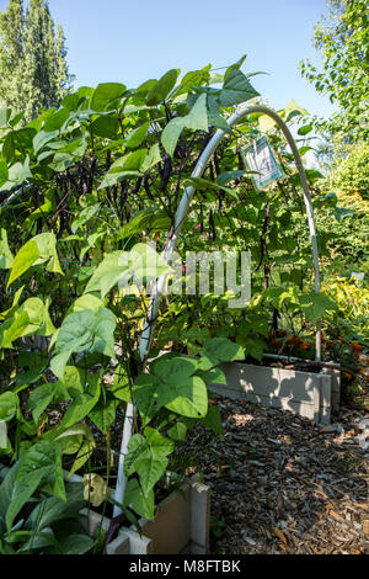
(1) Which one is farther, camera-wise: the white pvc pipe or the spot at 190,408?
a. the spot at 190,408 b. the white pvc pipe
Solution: b
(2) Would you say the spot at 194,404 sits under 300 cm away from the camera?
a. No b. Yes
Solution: b
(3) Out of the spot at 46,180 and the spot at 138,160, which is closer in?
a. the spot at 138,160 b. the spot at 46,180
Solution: a
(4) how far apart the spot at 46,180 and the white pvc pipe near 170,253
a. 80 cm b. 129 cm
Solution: a
